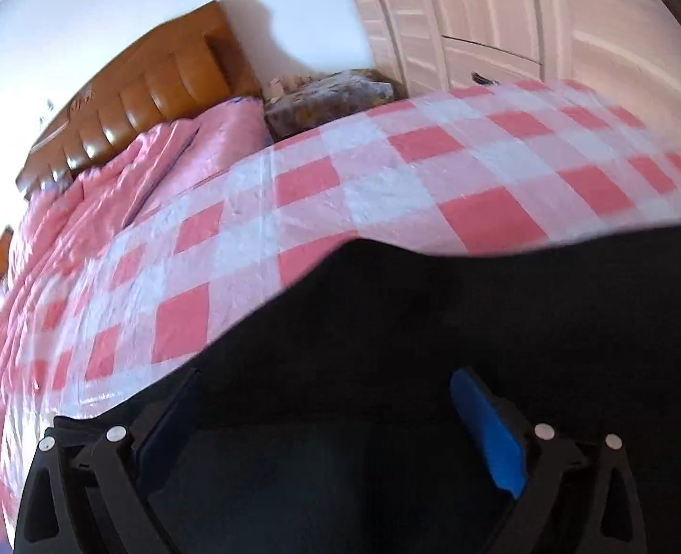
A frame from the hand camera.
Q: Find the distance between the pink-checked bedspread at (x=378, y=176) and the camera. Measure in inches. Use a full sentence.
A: The z-distance from the camera to the pink-checked bedspread at (x=378, y=176) is 8.4 inches.
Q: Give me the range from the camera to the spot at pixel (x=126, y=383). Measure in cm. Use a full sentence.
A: Measured from the camera, the spot at pixel (x=126, y=383) is 16.7 centimetres away.
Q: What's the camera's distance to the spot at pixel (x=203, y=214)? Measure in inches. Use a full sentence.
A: Along the camera's viewing axis, the spot at pixel (x=203, y=214) is 10.2 inches out.
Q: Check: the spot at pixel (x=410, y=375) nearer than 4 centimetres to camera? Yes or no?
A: no
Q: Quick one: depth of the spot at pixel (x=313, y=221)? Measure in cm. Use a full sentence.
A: The z-distance from the camera to the spot at pixel (x=313, y=221) is 20.3 centimetres.
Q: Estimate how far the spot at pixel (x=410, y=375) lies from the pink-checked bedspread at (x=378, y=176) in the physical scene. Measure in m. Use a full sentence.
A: In the real scene, the pink-checked bedspread at (x=378, y=176) and the spot at pixel (x=410, y=375) are separated by 0.154 metres, point to point.
